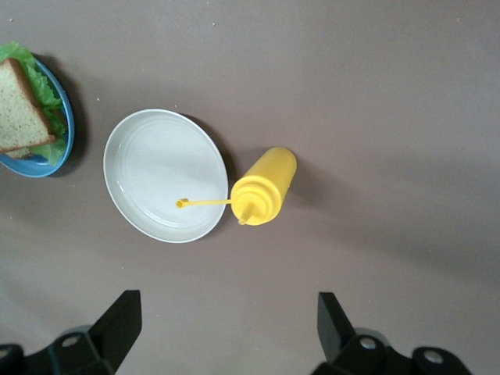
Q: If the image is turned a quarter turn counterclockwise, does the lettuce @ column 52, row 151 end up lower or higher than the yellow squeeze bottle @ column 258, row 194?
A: lower
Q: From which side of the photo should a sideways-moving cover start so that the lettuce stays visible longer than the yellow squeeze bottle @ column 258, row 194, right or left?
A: right
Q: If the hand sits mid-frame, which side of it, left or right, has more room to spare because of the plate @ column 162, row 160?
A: right
